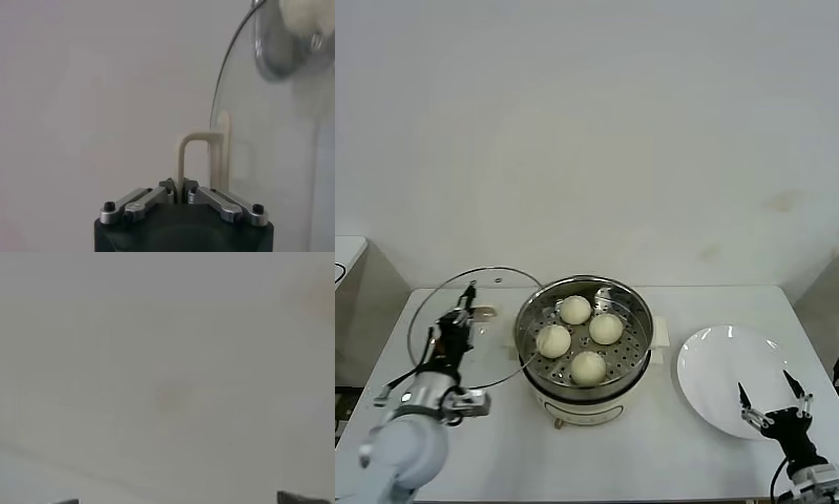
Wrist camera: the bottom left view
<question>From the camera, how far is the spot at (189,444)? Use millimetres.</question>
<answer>Approximately 655 mm.</answer>
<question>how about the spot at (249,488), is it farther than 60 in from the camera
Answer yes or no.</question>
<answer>No.</answer>
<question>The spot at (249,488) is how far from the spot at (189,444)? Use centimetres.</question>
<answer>Approximately 9.8 cm.</answer>
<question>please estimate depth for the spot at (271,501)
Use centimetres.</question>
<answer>Approximately 65.7 cm.</answer>
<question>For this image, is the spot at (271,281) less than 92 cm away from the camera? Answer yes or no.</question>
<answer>Yes.</answer>
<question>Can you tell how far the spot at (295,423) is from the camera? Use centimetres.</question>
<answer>Approximately 63.7 cm.</answer>
